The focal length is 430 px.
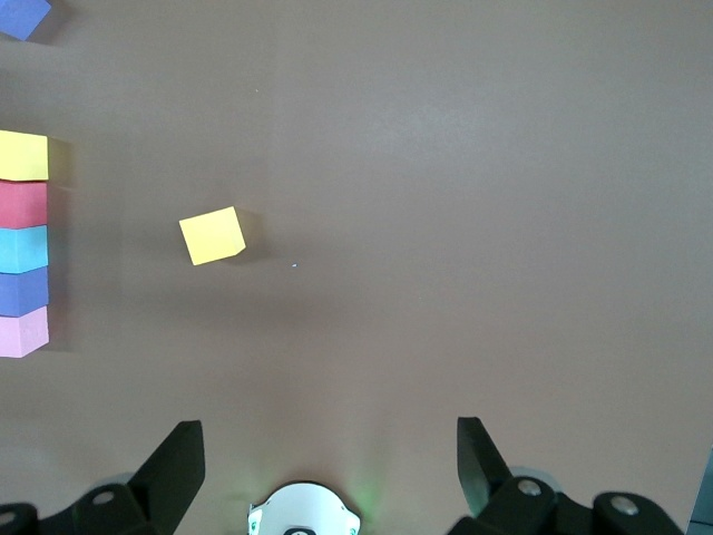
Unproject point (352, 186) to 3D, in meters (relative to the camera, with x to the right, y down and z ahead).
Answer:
(-0.010, -0.118, 0.619)

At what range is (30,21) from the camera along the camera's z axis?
1.813 ft

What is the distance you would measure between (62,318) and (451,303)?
0.60 m

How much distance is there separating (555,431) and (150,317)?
678 mm

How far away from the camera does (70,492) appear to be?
0.72 metres

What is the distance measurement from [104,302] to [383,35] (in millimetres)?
563

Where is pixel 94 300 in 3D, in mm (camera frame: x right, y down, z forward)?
(-403, 48, 650)

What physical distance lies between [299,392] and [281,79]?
1.536 ft

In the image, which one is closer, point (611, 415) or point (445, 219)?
point (445, 219)

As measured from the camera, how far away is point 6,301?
580 mm

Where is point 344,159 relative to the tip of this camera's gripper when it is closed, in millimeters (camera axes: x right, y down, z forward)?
(-10, -214, 447)

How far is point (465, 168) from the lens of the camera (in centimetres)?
61.6

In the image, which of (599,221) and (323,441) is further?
(323,441)

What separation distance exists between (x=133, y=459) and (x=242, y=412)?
0.21m

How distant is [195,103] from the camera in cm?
59.0

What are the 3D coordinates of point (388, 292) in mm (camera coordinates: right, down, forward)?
(44, 36, 656)

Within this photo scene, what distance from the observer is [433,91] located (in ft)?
1.94

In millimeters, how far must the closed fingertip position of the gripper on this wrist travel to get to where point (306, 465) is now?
622

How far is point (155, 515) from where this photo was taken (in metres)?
0.12

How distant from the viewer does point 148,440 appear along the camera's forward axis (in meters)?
0.70

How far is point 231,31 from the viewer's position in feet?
1.87

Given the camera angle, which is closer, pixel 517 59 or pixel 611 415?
pixel 517 59

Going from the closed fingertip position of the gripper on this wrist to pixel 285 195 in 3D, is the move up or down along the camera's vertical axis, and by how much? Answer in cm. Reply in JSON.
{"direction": "up", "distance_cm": 16.5}

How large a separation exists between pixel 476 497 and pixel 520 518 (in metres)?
0.04

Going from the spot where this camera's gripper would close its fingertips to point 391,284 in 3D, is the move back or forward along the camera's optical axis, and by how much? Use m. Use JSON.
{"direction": "forward", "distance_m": 0.489}
